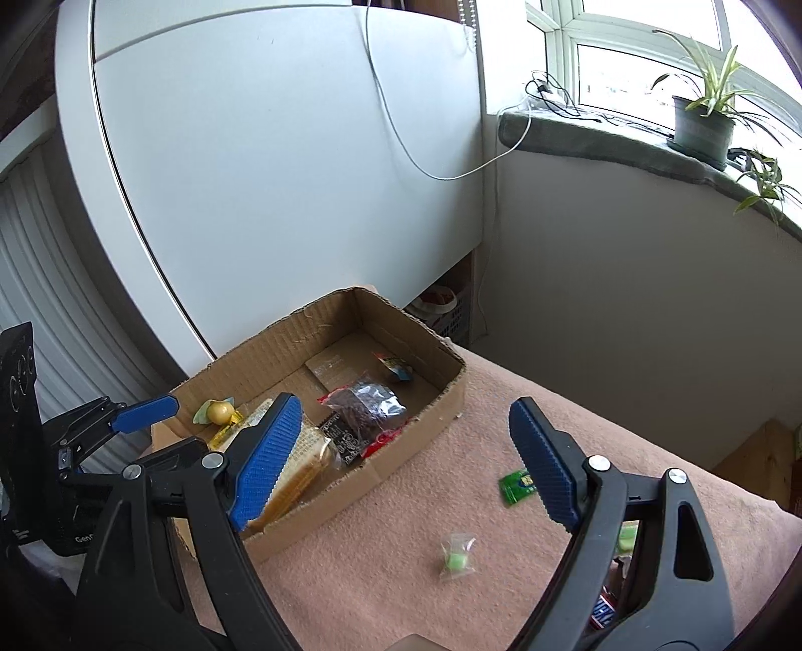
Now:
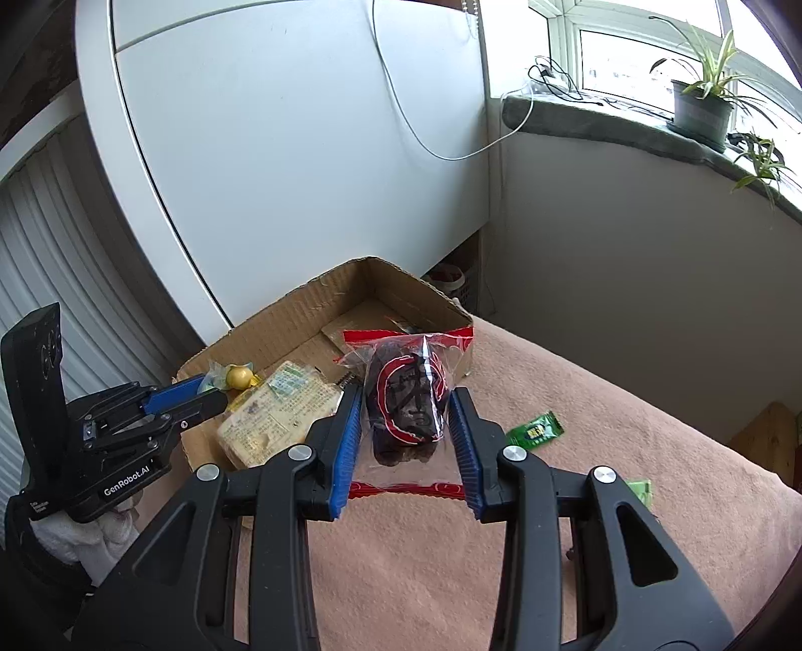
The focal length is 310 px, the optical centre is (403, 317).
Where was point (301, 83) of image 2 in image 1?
[287, 98]
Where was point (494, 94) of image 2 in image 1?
[490, 110]
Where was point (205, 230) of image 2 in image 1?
[183, 255]
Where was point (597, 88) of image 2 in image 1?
[593, 103]
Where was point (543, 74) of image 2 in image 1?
[540, 89]
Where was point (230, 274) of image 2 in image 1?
[210, 302]
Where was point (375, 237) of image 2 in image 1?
[364, 261]
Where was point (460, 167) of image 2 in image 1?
[454, 186]
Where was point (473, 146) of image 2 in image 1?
[468, 165]
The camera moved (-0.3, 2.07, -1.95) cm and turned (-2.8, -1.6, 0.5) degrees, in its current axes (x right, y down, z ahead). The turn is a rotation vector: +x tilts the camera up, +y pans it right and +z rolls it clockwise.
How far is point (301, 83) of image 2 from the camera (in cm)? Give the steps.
In image 1: (287, 98)
Lens distortion: too large to triangulate
Depth: about 26.7 cm
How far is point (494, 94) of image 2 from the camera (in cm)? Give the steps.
In image 1: (490, 110)
Lens distortion: too large to triangulate
Depth: about 51.6 cm
